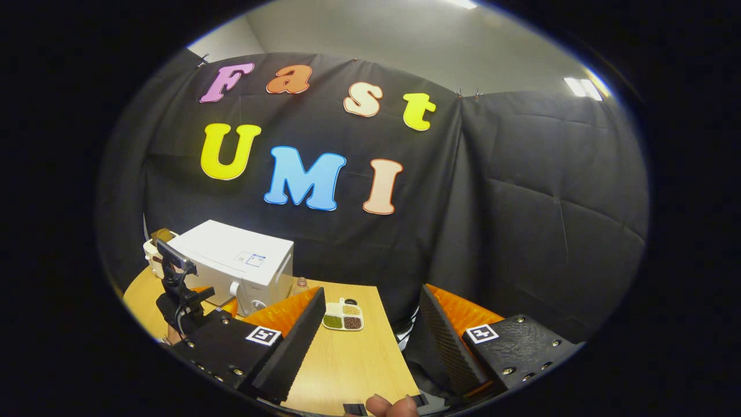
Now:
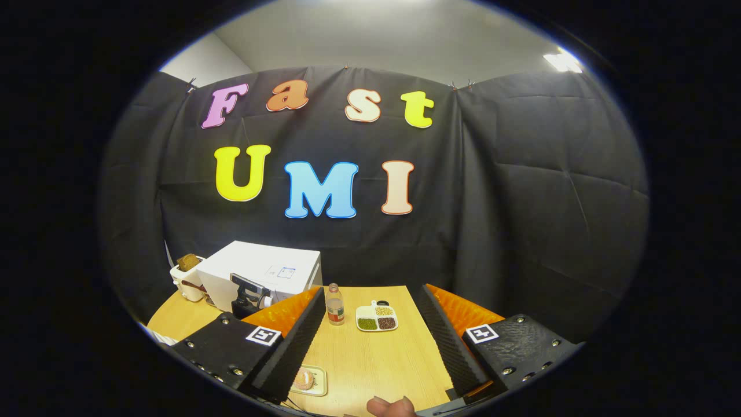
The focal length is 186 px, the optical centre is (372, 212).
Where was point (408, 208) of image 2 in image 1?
[390, 209]
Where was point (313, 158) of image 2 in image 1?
[302, 146]
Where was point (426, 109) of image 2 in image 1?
[426, 112]
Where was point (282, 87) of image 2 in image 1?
[287, 70]
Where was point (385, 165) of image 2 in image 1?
[374, 163]
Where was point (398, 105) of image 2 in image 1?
[399, 104]
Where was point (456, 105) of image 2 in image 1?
[458, 113]
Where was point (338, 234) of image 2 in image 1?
[315, 226]
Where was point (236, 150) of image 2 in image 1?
[227, 128]
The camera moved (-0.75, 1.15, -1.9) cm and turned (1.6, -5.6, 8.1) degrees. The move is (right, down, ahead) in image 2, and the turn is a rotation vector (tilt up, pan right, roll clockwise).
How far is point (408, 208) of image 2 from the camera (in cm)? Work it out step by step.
Same point in image 1: (390, 209)
Lens distortion: small
With the camera's turn undone = (390, 209) rotated by (-1.6, 5.6, -8.1) degrees = (408, 210)
Parallax in y = 210 - 208 = 2 px, too small to triangulate
Estimated depth: about 88.0 cm
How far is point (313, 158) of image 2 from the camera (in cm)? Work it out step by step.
Same point in image 1: (302, 146)
Lens distortion: too large to triangulate
Estimated depth: about 78.5 cm
